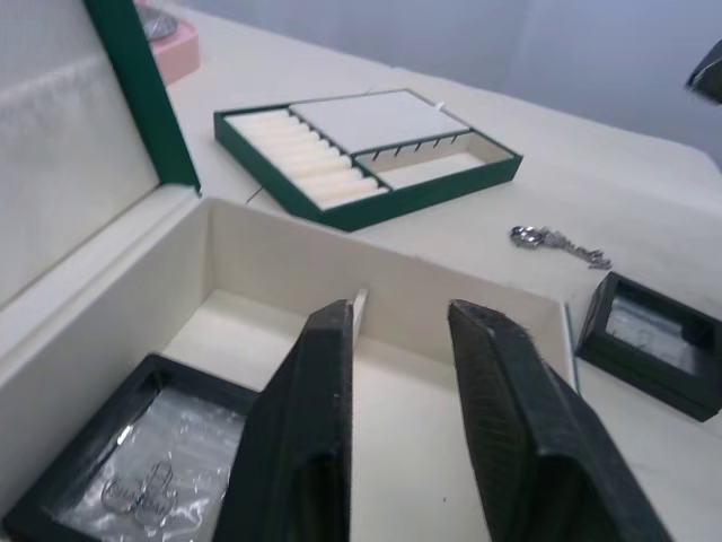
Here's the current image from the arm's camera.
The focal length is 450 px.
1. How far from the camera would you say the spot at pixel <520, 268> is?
29.8 cm
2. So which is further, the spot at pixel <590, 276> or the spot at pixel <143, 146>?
The spot at pixel <590, 276>
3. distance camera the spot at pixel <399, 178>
35.5 cm
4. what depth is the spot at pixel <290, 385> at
6.9 cm
